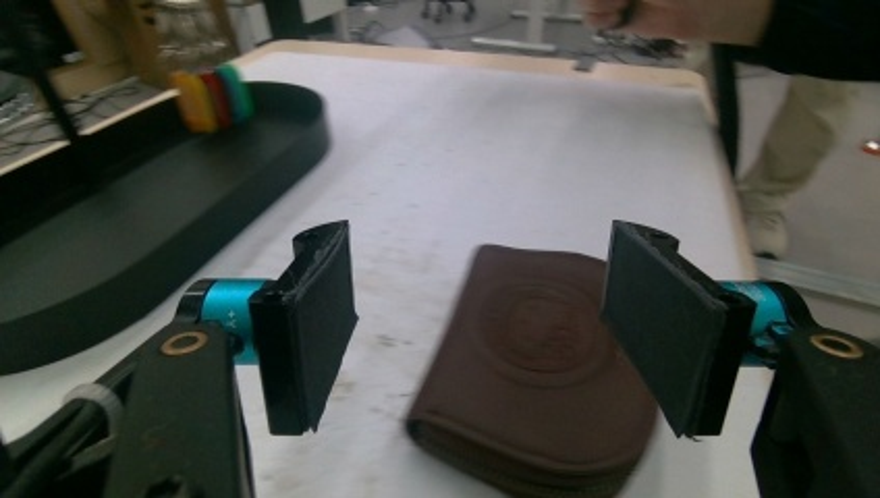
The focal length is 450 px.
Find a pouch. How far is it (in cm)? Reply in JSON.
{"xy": [551, 364], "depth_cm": 16.8}
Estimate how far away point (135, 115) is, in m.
0.354
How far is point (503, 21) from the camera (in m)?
2.978
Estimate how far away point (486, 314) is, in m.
0.188
